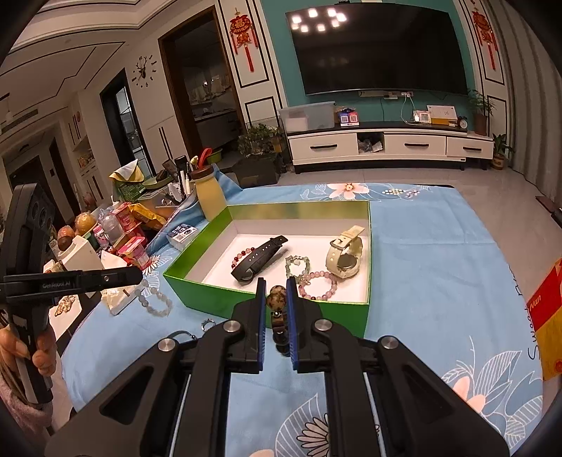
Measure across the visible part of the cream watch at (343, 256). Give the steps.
Real size ≈ 6.7 cm
Edges: (340, 278), (347, 230)
Apparent size = √((347 - 340)² + (278 - 230)²) = 49 px
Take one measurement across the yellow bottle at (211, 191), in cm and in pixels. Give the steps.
Real size ≈ 6.5 cm
Edges: (197, 197), (221, 188)
Apparent size = √((221 - 197)² + (197 - 188)²) = 26 px
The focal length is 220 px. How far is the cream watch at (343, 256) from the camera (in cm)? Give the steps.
Distance from the camera = focal length · real size / apparent size = 220 · 6.7 / 49 = 30.1 cm
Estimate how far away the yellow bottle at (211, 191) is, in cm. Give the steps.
Distance from the camera = focal length · real size / apparent size = 220 · 6.5 / 26 = 55.0 cm
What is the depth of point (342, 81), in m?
1.568
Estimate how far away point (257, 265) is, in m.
0.339
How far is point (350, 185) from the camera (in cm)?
53.8
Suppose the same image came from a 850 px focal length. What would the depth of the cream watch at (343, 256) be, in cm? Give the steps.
Distance from the camera = focal length · real size / apparent size = 850 · 6.7 / 49 = 116.2 cm
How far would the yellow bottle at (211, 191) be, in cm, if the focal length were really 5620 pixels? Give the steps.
Distance from the camera = focal length · real size / apparent size = 5620 · 6.5 / 26 = 1405.0 cm
